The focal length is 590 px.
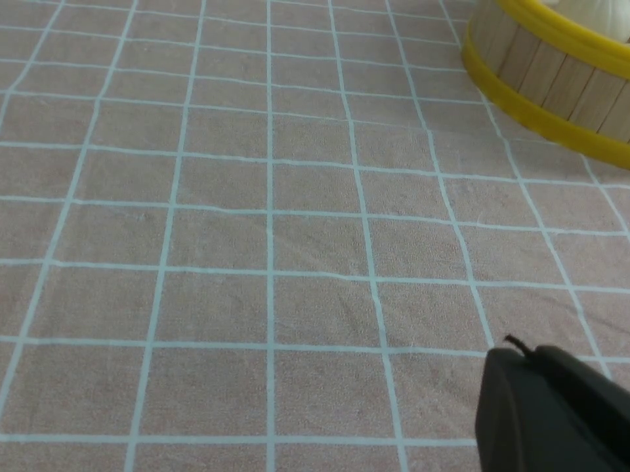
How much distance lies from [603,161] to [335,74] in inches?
6.97

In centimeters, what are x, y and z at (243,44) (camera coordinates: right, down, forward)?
(-4.9, -13.2, 40.9)

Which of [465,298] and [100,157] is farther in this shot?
[100,157]

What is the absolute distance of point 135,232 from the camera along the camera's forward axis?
0.898 ft

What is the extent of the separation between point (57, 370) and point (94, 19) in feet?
0.908

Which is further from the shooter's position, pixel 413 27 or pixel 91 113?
pixel 413 27

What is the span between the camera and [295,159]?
328 mm

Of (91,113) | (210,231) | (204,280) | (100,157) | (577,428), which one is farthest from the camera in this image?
(91,113)

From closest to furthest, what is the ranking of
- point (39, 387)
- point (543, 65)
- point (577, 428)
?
1. point (577, 428)
2. point (39, 387)
3. point (543, 65)

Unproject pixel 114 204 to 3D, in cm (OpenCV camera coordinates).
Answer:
(-9.7, -1.5, 28.4)

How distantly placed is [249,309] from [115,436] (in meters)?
0.074

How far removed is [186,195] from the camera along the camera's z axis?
0.973 ft

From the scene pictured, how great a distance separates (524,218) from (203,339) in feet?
0.605

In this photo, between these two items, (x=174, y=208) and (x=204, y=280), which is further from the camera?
(x=174, y=208)

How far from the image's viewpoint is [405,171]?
336 millimetres

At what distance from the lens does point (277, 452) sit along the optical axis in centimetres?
21.0

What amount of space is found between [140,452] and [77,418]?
26 mm

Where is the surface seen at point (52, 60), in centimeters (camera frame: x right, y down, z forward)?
(-16.2, -10.8, 36.3)

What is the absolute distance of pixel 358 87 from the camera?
394 millimetres

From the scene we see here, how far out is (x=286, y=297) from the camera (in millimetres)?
260

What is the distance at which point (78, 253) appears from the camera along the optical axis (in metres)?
0.260

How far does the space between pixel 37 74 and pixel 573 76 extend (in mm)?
315

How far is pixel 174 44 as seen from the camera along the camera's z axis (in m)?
0.396
